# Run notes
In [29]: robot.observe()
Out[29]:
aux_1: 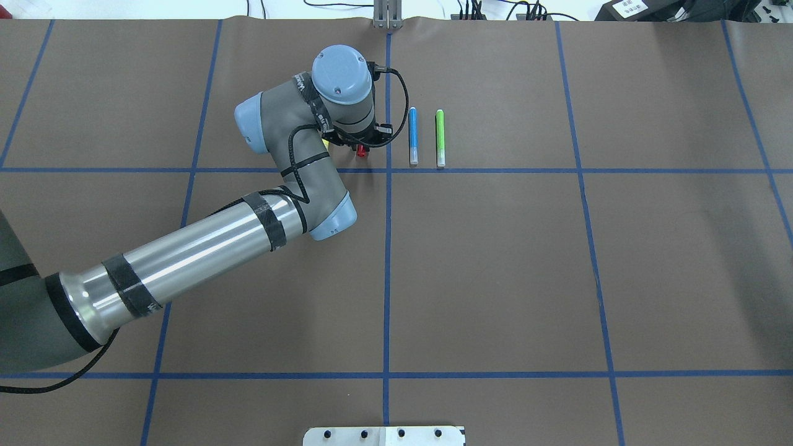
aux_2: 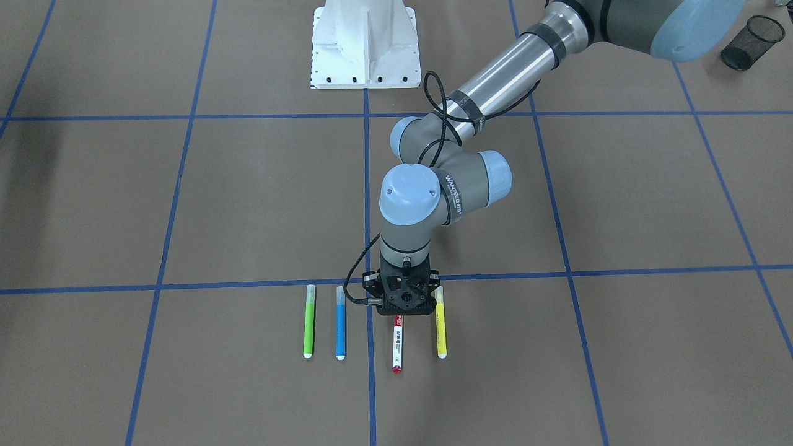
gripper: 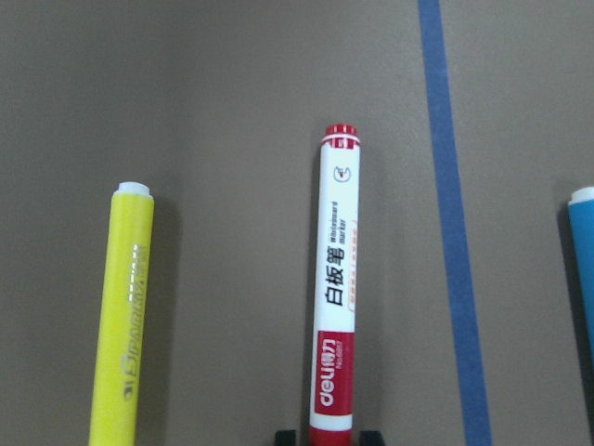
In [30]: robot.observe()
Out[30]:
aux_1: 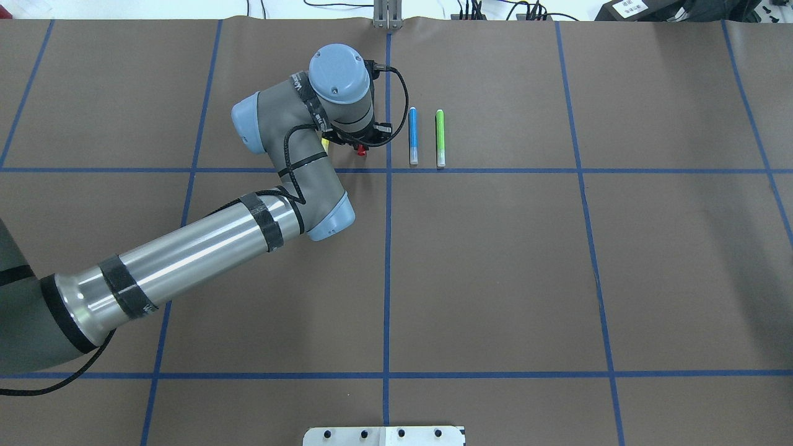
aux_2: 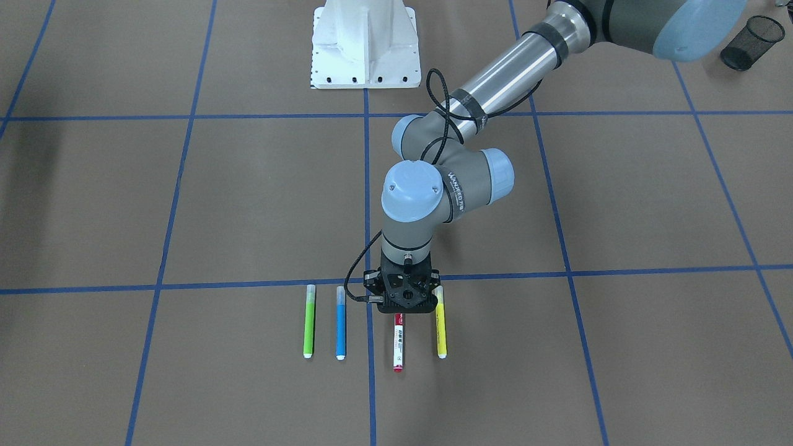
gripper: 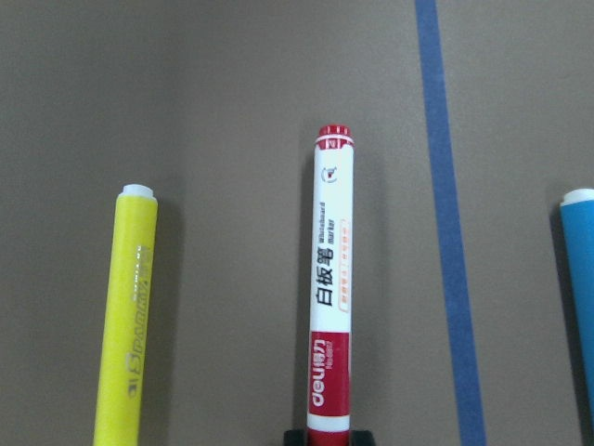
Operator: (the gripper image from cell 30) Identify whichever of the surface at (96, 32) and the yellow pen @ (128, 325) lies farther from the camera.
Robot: surface at (96, 32)
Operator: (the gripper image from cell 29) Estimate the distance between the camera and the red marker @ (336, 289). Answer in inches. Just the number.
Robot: 6.2
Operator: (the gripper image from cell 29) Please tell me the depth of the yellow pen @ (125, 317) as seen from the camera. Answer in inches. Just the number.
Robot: 6.1
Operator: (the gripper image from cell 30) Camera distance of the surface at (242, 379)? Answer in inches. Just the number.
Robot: 6.6
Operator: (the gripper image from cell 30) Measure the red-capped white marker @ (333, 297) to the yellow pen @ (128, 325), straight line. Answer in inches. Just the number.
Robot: 3.0
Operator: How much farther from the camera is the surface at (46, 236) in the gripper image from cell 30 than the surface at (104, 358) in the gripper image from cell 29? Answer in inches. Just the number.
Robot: 1.0
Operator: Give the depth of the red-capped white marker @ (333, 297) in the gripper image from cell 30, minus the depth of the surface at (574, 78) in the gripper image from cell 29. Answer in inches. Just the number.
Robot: -1.3
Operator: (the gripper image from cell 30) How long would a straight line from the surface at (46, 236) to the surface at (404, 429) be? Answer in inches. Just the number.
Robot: 6.4
